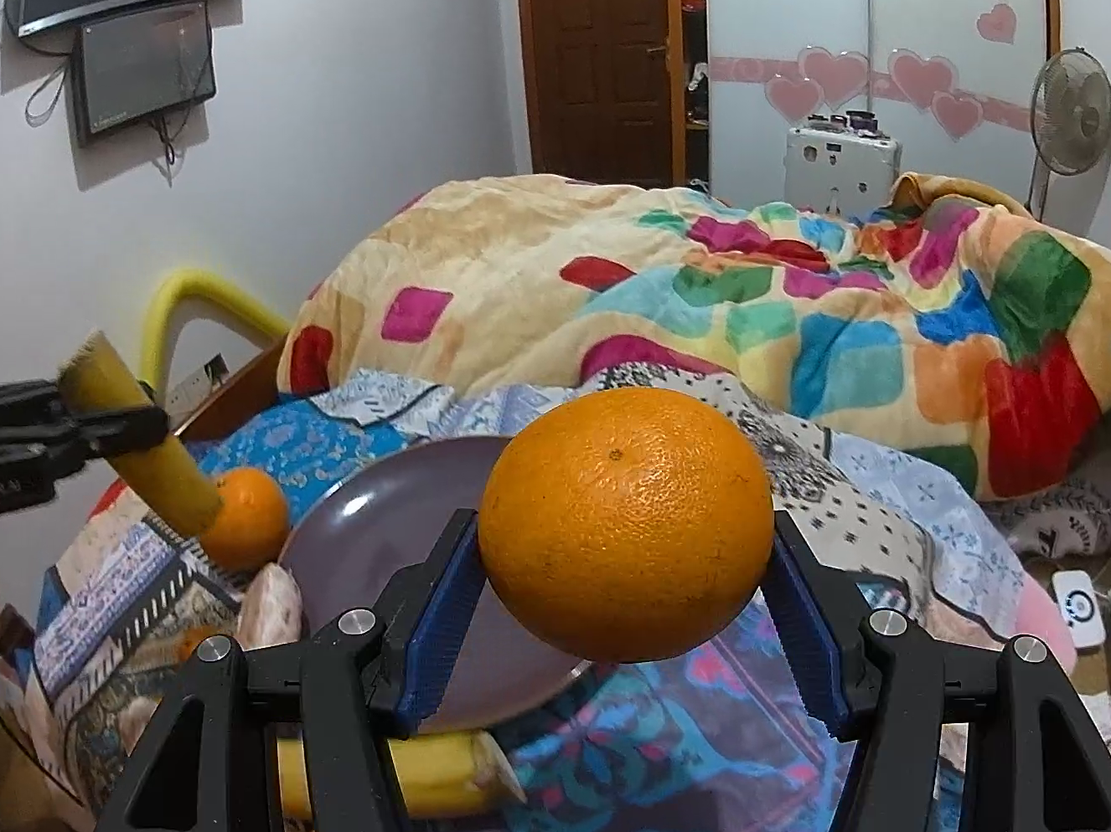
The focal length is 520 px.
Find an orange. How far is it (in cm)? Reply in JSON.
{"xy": [625, 513], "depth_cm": 8.8}
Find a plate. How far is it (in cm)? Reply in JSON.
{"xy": [379, 521], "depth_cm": 27.3}
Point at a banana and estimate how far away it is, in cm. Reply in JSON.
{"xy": [457, 774], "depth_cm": 13.3}
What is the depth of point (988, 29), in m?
1.163
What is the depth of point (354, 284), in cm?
68.1
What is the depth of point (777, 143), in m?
1.719
